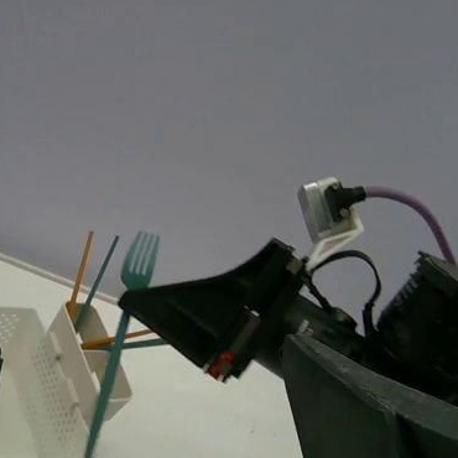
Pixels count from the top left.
The axial distance from the jaws to the teal fork at (142, 255) is 163 millimeters.
